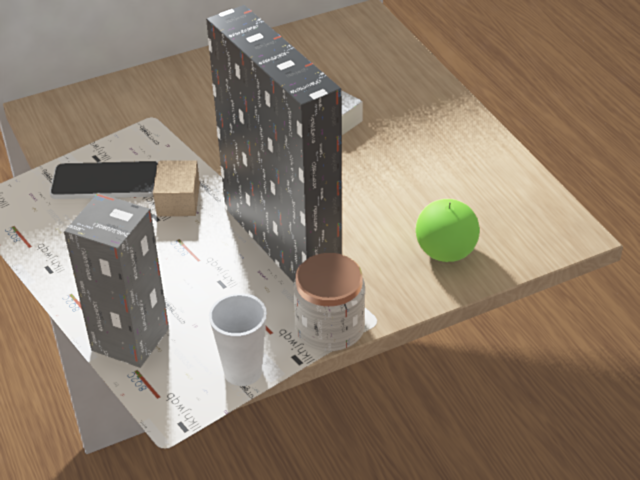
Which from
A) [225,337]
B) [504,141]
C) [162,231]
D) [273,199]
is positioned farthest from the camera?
[504,141]

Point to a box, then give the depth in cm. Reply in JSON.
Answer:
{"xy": [176, 188], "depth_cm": 159.8}

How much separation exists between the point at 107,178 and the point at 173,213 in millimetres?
126

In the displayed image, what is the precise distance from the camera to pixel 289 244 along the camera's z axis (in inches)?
58.29

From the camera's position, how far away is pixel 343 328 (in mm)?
1405

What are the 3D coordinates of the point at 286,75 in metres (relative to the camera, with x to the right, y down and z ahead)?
(-0.038, -0.187, 1.329)

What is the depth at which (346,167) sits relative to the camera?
1692 mm

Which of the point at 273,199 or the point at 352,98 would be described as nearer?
the point at 273,199

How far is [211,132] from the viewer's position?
1757 millimetres

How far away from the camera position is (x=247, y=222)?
1.577 metres

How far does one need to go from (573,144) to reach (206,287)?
1.863 m

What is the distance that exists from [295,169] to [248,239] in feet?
0.782

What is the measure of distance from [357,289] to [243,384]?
178 millimetres

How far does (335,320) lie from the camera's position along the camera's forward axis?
4.565ft

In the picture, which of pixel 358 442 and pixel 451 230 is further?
pixel 358 442

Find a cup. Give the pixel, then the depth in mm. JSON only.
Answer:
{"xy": [239, 347], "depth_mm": 1339}

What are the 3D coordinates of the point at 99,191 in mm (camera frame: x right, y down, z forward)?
(-311, -69, 1650)

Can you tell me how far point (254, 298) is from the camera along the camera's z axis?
1363 millimetres

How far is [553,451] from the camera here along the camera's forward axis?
2.423 m
